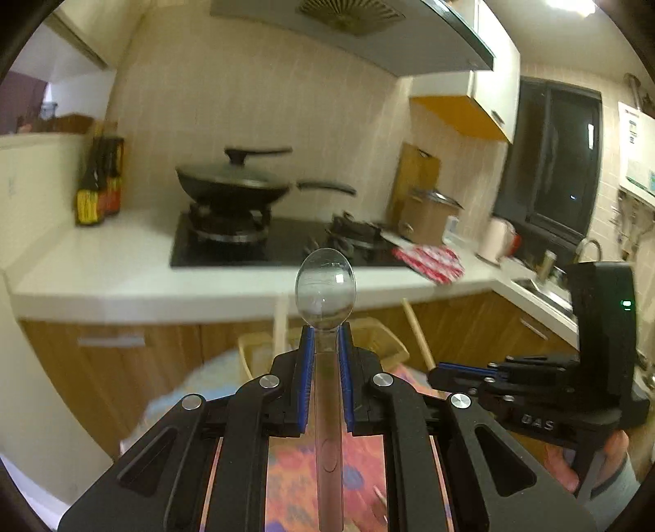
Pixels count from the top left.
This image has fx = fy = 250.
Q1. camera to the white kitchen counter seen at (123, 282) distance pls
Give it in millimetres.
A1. 302mm

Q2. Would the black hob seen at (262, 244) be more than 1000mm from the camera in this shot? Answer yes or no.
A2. no

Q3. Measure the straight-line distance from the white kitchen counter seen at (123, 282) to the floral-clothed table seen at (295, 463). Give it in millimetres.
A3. 364mm

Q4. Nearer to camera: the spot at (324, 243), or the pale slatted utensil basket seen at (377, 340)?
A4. the pale slatted utensil basket seen at (377, 340)

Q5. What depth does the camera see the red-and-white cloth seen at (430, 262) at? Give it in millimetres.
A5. 720mm

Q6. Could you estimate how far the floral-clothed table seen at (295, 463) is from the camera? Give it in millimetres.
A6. 244mm

